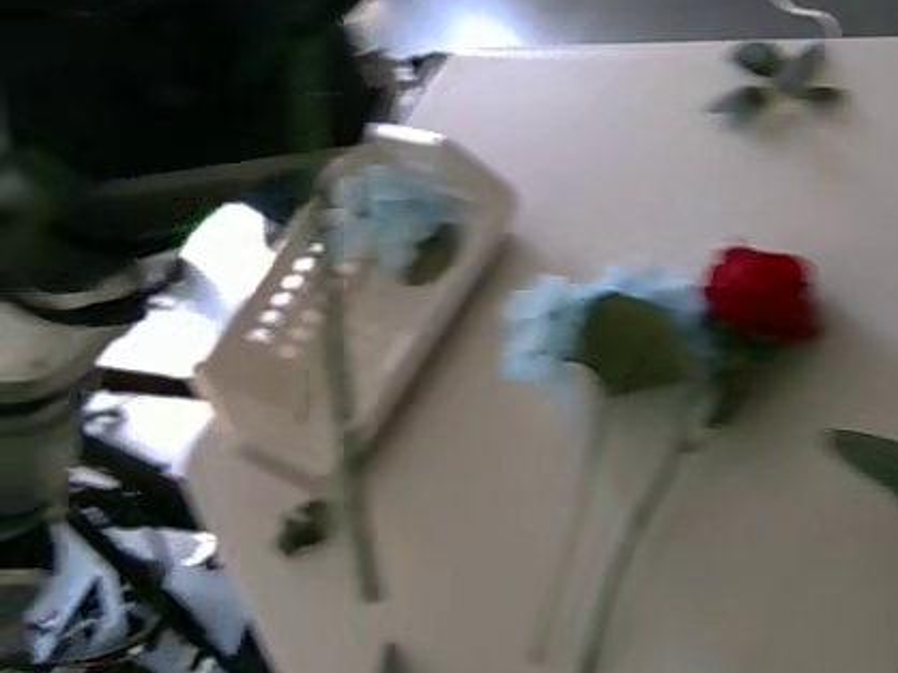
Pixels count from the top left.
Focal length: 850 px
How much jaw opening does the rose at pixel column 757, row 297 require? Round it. Looks like 7 cm.
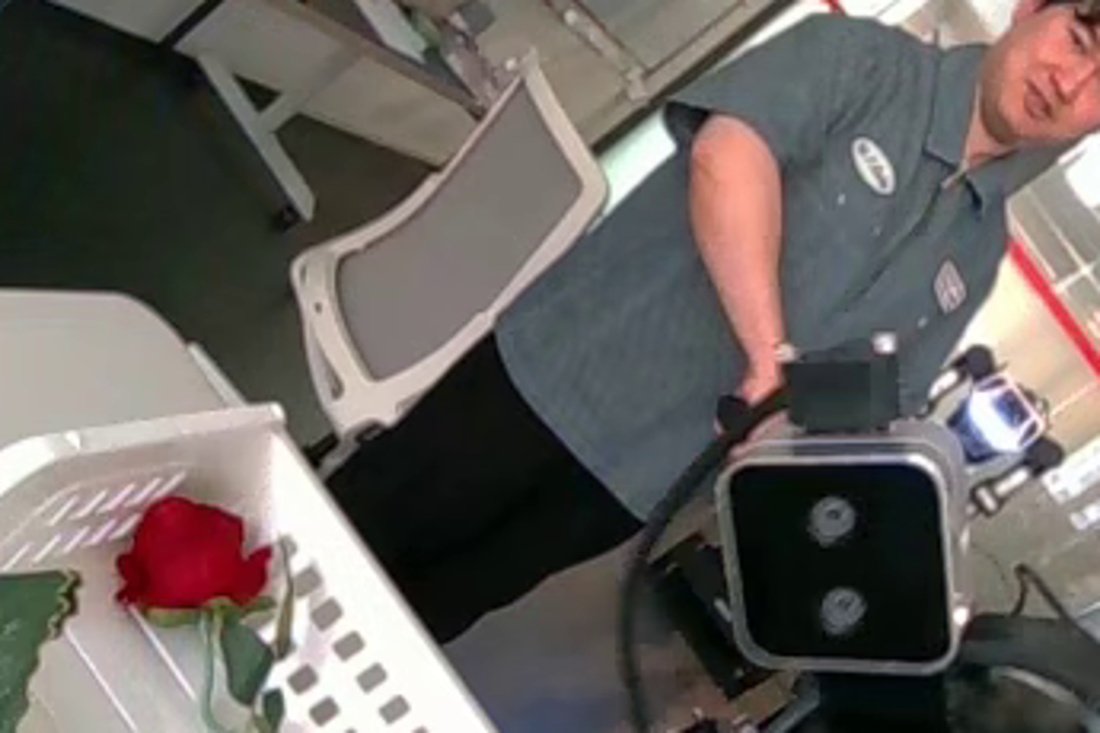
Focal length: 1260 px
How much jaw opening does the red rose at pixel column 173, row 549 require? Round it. Looks like 9 cm.
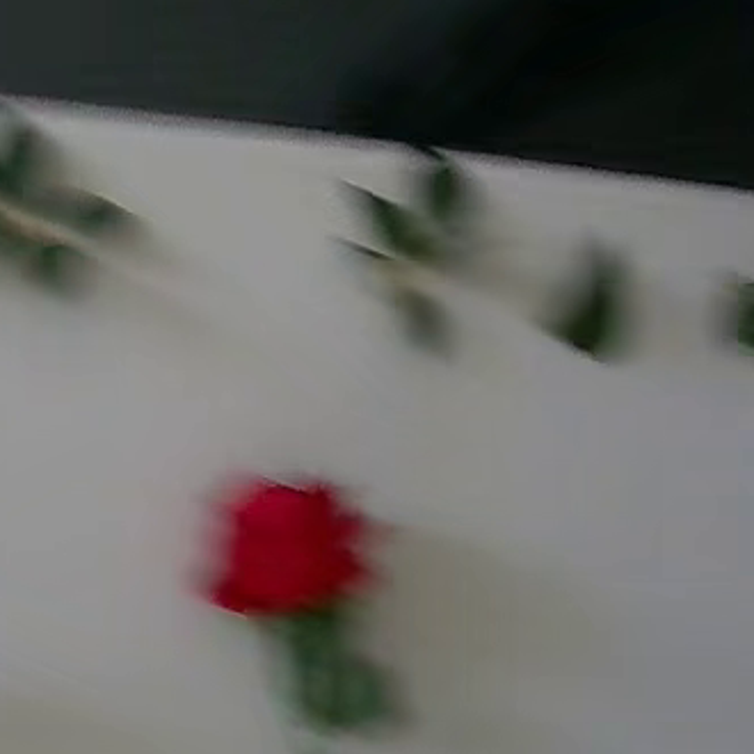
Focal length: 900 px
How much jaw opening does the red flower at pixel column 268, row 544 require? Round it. Looks like 7 cm.
